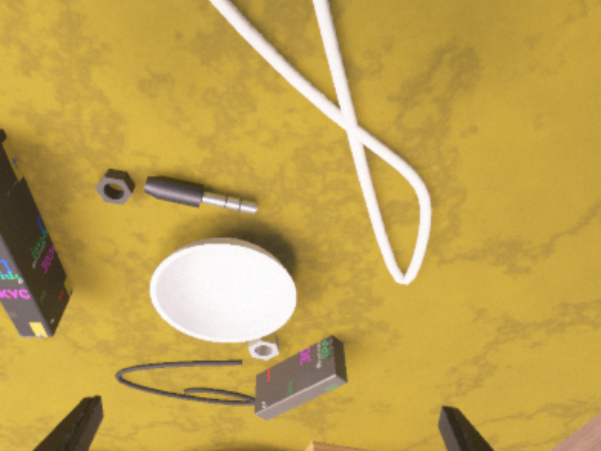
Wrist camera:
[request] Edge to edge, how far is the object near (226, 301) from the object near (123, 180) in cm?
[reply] 3.6
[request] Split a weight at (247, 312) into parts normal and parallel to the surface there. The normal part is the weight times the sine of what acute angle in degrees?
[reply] 42
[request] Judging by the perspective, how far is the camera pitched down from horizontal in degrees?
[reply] 50
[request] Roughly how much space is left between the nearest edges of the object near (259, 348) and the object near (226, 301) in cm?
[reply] 2.4
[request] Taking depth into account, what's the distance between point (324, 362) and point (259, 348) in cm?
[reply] 4.7
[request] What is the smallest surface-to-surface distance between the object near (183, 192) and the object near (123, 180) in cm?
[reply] 0.7
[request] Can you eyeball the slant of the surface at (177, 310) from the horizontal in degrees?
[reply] 62
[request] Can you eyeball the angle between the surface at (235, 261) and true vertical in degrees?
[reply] 90
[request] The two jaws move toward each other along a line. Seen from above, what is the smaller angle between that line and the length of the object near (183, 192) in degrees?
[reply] 14
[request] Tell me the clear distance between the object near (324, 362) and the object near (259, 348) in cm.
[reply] 1.8
